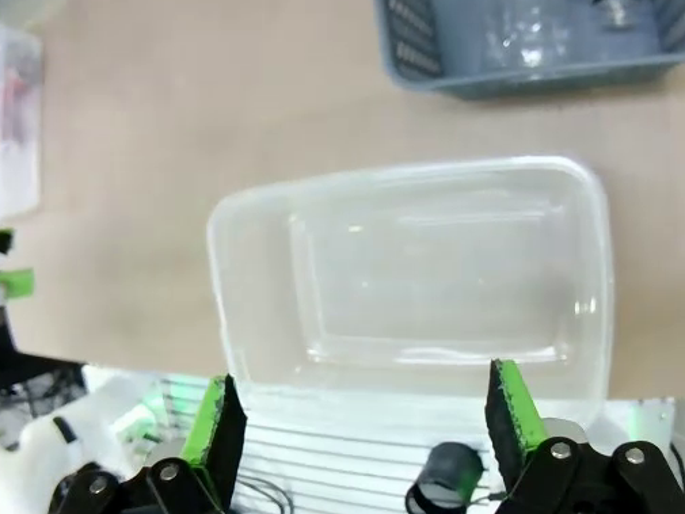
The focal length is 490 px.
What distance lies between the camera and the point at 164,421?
855mm

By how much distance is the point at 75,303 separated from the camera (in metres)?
0.705

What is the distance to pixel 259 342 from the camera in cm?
48.9

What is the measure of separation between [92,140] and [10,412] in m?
2.341

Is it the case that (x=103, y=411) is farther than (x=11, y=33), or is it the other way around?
(x=103, y=411)

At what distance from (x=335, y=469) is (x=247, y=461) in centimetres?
17.2

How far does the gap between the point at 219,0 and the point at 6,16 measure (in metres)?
0.556

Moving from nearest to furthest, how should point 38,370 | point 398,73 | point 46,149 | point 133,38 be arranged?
point 398,73 < point 133,38 < point 46,149 < point 38,370

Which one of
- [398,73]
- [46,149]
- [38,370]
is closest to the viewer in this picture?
[398,73]

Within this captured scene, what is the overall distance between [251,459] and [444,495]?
0.371m

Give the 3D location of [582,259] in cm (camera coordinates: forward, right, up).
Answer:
(39.2, 20.7, -0.1)

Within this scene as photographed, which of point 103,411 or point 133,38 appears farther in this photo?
point 103,411

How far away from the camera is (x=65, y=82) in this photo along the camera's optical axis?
64.6cm

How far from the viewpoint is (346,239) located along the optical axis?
0.487 metres

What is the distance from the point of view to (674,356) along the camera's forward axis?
36.6cm

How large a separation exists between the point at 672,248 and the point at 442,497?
1.315 feet

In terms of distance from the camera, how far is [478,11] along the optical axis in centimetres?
39.5

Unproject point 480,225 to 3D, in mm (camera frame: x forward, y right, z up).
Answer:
(428, 123, 28)

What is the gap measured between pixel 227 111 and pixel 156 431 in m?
0.635

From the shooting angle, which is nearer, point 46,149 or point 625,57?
point 625,57

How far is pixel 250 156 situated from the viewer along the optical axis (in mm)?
519

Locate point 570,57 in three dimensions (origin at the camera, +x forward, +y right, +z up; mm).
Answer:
(367, 194, 172)

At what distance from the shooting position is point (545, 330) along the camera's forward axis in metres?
0.416
